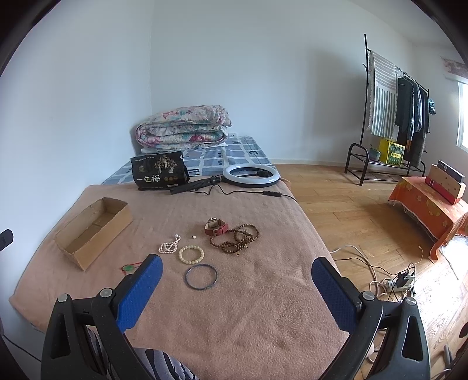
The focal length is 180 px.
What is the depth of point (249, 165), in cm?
90.9
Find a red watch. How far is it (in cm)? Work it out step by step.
Pixel: (216, 227)
Endpoints: (204, 226), (228, 226)
Size in pixels = 228 - 204 = 24 px
Physical size ~ 6.8 cm
Distance from the camera = focal length * physical size / size in pixels = 180 * 6.8 / 24 = 51.0 cm
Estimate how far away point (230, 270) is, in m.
0.378
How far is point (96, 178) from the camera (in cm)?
80.0
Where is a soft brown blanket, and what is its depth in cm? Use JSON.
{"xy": [234, 321], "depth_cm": 27.3}
